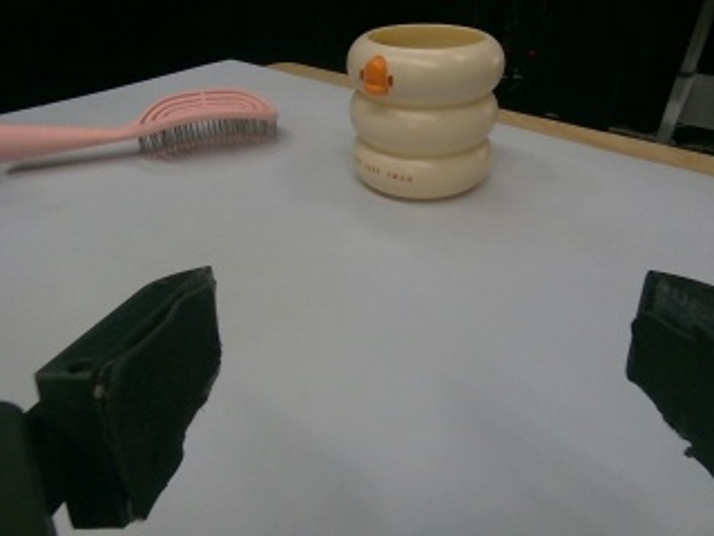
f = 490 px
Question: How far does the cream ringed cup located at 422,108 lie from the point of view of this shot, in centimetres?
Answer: 29.6

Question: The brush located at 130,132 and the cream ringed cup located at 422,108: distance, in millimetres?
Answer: 246

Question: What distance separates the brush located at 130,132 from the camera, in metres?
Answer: 0.398

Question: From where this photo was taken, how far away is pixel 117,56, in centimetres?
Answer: 103.8

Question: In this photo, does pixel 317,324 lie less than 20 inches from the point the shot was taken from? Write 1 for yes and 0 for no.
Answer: 1

